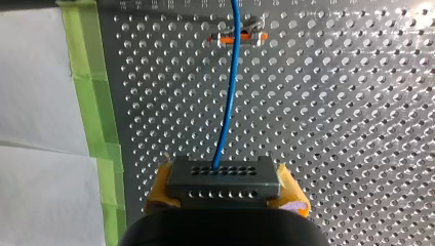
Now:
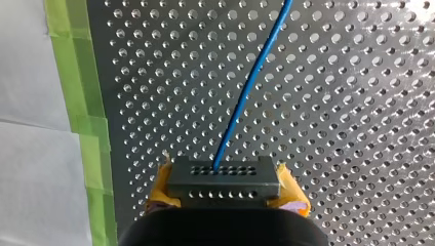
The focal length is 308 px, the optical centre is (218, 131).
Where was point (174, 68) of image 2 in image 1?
[176, 102]
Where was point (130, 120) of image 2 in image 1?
[140, 145]
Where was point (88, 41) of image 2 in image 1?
[105, 82]
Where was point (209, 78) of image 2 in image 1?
[206, 110]
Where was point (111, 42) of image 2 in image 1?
[124, 83]
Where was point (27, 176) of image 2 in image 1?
[49, 195]
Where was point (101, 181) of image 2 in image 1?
[114, 198]
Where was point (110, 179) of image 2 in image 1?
[122, 196]
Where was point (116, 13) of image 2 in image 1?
[128, 60]
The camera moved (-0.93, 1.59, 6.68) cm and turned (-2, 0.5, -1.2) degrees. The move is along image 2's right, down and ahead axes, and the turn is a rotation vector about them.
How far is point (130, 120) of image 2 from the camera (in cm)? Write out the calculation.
Match in image 1: (140, 145)
Lens distortion: small
Corrected for the turn = (140, 145) rotated by (2, -0.5, 1.2) degrees = (137, 133)
Shift in y = 133 - 120 = 13 px
Pixels from centre = 133 - 131 = 2 px
Depth = (focal length · move down - pixels from centre · move ahead) / shift = (308 · 1.59 - 2 · 6.68) / 13 = (489.72 - 13.36) / 13 = 476.36 / 13 = 36.6 cm
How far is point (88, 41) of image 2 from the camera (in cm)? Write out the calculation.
Match in image 1: (105, 82)
Lens distortion: small
Corrected for the turn = (105, 82) rotated by (2, -0.5, 1.2) degrees = (102, 68)
Shift in y = 68 - 41 = 27 px
Pixels from centre = 68 - 131 = -63 px
Depth = (focal length · move down - pixels from centre · move ahead) / shift = (308 · 1.59 - (-63) · 6.68) / 27 = (489.72 - (-420.84)) / 27 = 910.56 / 27 = 33.7 cm
